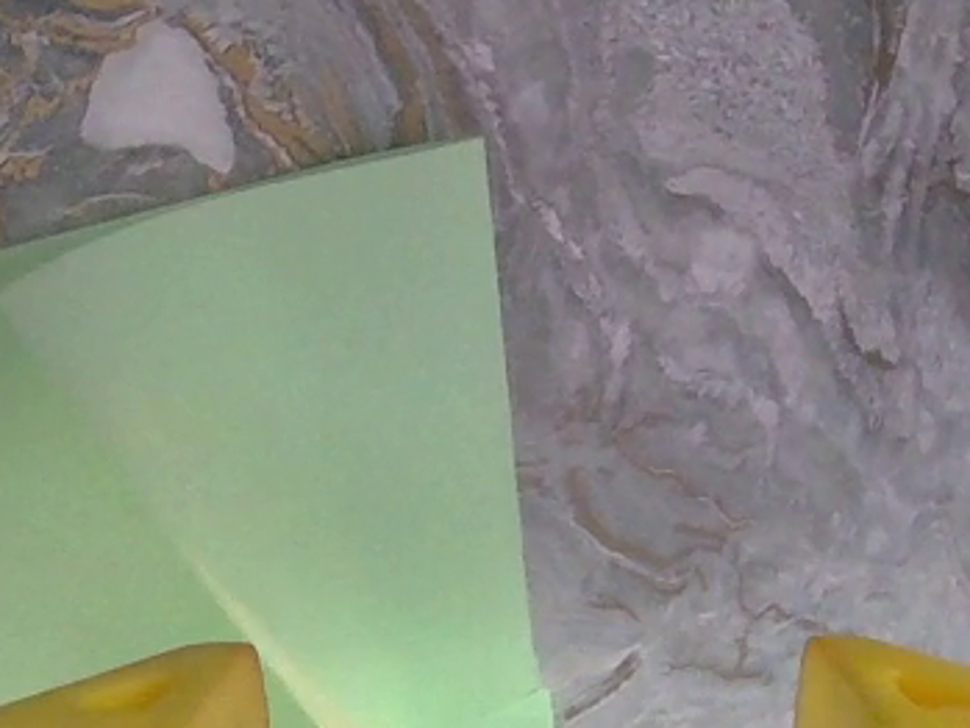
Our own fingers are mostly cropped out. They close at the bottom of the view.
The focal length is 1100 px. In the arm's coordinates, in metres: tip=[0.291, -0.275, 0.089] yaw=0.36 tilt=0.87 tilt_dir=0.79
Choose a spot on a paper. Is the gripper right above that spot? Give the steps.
Paper: pixel (93, 443)
Where the gripper would land: (117, 512)
Error right in the picture ≈ -0.003 m
Error up in the picture ≈ 0.010 m
Picture right, in the arm's axes = (cos(yaw), sin(yaw)) = (cos(0.36), sin(0.36)) = (0.936, 0.352)
Picture up, in the arm's axes = (-sin(yaw), cos(yaw)) = (-0.352, 0.936)
Move = error right * picture right + error up * picture up = -0.003 * (0.936, 0.352) + 0.010 * (-0.352, 0.936) = (-0.006, 0.008) m
Goal = tip + move = (0.291, -0.275) + (-0.006, 0.008) = (0.285, -0.267) m
Length of the move = sqrt((-0.006)^2 + 0.008^2) = 0.010 m
Lined up (within 0.02 m)? 0.010 < 0.02, so yes
